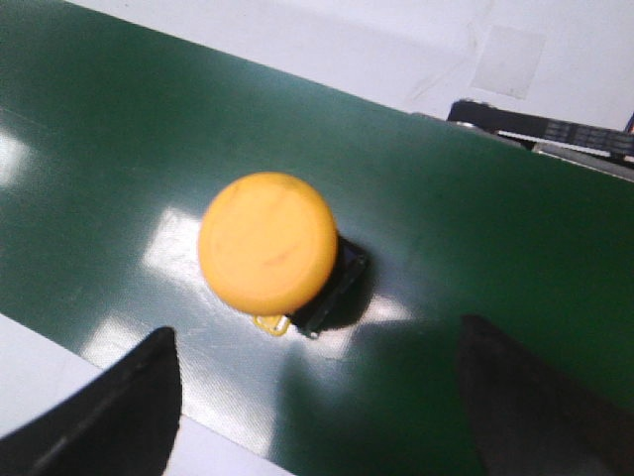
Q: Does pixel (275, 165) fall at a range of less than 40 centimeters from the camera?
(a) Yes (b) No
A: a
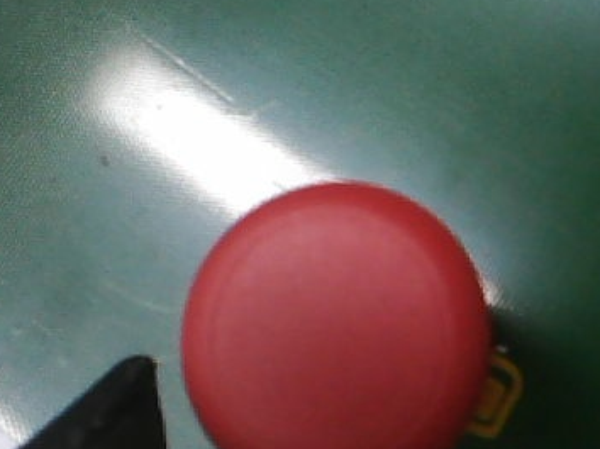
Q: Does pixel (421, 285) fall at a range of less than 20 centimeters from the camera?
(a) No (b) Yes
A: b
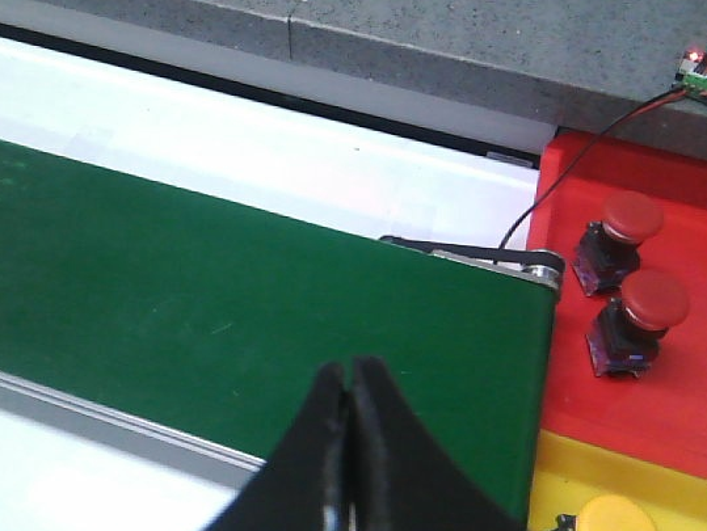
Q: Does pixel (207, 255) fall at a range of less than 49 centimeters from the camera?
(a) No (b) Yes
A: b
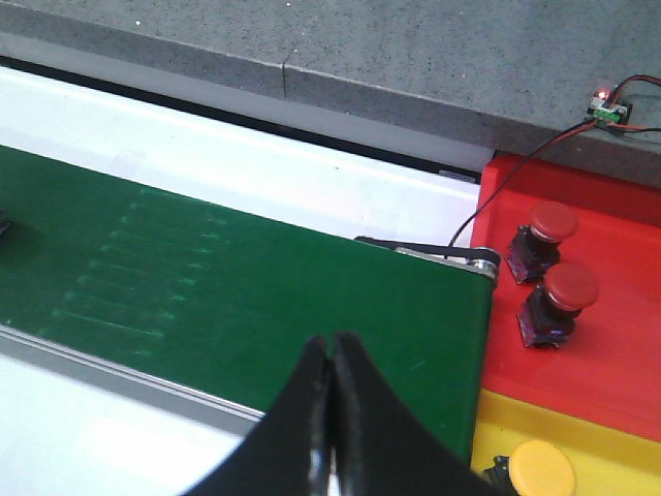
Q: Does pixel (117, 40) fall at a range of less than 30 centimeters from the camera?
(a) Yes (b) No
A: b
